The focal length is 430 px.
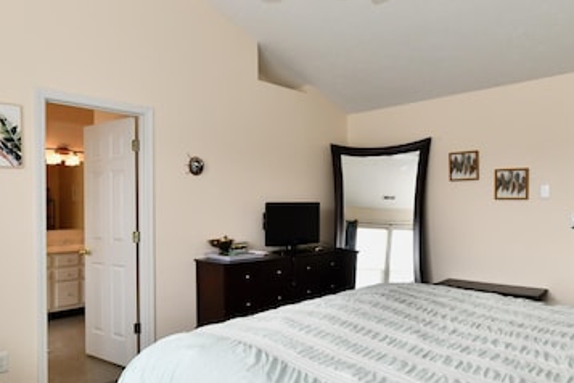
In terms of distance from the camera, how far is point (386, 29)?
145 inches

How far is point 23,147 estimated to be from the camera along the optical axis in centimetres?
285

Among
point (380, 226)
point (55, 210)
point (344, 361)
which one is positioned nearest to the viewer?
point (344, 361)

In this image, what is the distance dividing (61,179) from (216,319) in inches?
130

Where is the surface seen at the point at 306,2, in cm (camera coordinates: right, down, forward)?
(16, -153, 359)

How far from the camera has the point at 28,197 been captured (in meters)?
2.87

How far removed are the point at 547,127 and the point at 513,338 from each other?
2692 millimetres

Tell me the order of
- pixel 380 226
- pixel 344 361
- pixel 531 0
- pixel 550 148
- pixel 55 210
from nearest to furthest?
pixel 344 361 < pixel 531 0 < pixel 550 148 < pixel 380 226 < pixel 55 210

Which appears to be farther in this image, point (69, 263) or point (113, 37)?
point (69, 263)

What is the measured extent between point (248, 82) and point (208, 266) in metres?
1.80

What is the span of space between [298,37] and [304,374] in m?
3.38

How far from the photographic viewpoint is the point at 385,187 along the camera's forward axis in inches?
183

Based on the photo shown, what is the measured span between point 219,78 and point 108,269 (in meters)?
1.97

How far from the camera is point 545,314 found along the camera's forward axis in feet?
6.87

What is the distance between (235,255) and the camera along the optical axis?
12.3ft

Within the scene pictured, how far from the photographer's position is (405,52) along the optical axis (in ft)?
12.8

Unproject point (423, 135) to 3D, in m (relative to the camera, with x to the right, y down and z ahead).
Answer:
(1.46, -0.58, 4.57)

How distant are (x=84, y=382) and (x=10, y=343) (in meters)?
0.74

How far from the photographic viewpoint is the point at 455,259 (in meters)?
4.26

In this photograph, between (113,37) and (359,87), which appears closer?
(113,37)

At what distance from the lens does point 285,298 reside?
156 inches

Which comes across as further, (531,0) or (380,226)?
(380,226)

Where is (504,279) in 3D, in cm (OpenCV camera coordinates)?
(204, 83, 395)
